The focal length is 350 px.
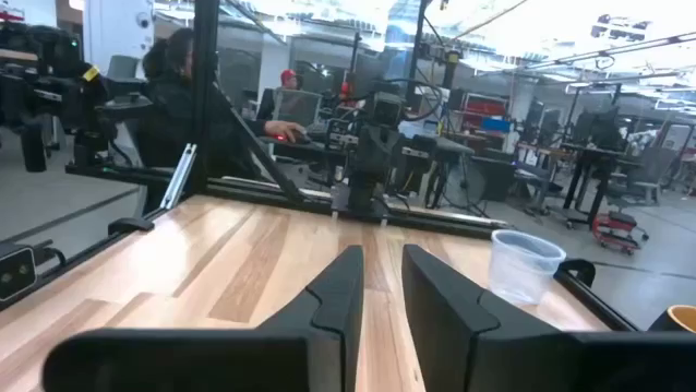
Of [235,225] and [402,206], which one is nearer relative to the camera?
[235,225]

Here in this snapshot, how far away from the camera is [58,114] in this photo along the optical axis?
619 millimetres

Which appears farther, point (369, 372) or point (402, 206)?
point (402, 206)

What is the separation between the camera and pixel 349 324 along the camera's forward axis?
0.067m

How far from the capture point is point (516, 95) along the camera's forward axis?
4.274 m

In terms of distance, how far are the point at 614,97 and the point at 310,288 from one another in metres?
5.164

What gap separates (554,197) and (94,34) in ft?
17.389

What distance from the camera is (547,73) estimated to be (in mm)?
4177

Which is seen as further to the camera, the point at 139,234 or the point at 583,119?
the point at 583,119

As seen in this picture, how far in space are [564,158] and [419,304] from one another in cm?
494.5

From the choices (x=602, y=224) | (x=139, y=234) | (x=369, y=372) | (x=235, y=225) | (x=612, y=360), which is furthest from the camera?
(x=602, y=224)

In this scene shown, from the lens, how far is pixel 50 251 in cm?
40.8

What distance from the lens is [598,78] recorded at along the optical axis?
407.5 centimetres

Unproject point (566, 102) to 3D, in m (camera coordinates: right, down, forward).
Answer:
(2.608, -1.118, 4.191)

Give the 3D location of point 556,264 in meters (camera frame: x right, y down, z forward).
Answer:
(0.302, 0.099, 0.508)

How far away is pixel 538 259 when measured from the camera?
0.502 metres

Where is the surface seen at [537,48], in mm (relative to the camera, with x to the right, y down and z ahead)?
(2224, -1730, 4132)

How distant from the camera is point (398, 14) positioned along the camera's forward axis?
3595 millimetres

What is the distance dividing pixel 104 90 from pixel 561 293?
947 mm

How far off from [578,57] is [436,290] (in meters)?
5.061

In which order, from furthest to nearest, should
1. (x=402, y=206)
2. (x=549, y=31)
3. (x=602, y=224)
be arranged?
(x=549, y=31) > (x=602, y=224) > (x=402, y=206)

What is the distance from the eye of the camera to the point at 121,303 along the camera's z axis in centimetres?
38.1

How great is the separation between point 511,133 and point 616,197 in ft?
4.658
